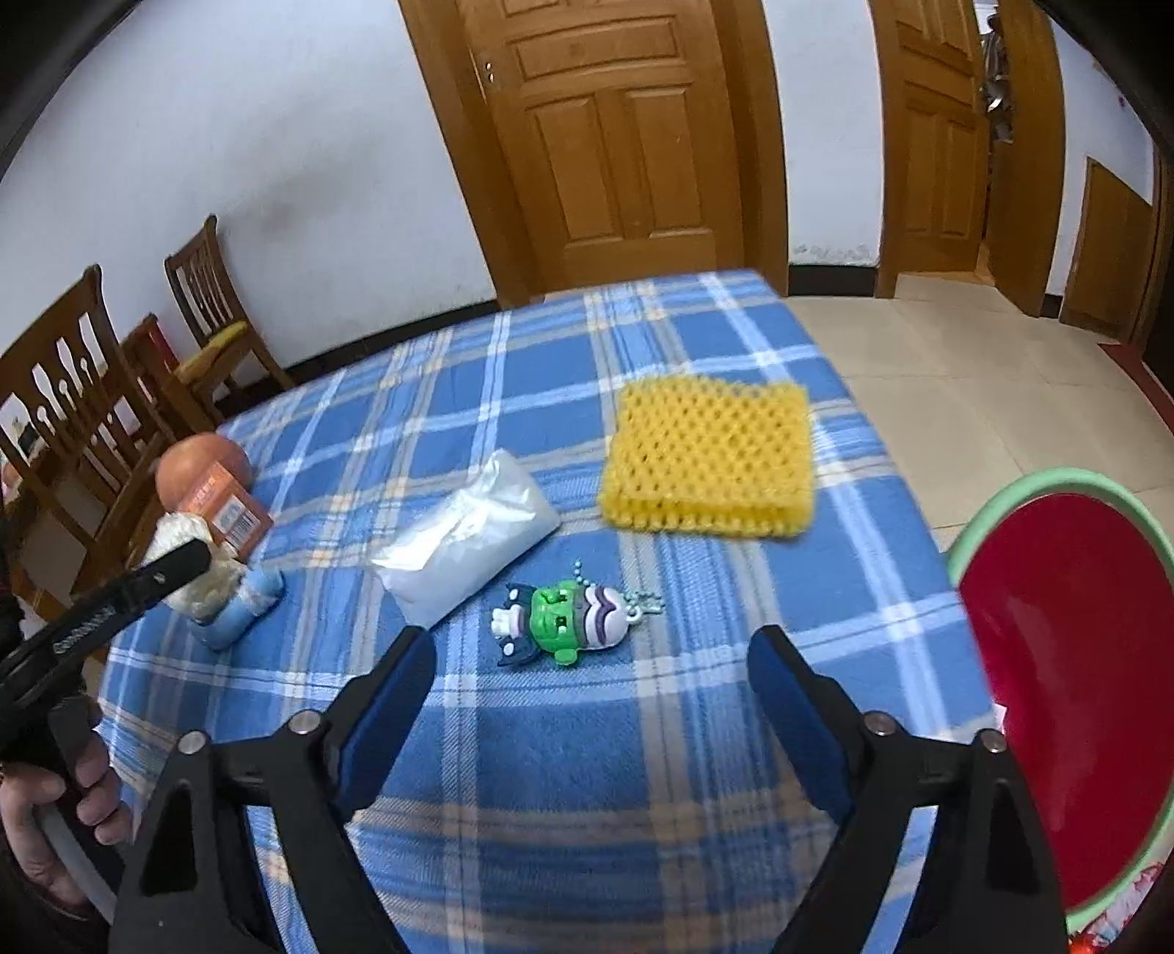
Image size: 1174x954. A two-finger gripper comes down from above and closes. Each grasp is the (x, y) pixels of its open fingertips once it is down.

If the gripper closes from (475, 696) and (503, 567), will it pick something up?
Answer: No

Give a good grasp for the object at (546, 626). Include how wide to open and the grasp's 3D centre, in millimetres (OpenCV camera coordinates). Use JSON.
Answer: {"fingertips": [[561, 699], [570, 562]], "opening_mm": 50, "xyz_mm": [-7, 38, 146]}

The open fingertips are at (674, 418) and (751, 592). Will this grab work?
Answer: No

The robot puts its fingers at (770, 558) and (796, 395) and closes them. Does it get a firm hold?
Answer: Yes

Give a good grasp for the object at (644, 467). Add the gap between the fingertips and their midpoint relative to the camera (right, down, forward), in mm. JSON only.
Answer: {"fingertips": [[598, 470], [820, 498]], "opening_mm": 90, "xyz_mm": [46, -11, 170]}

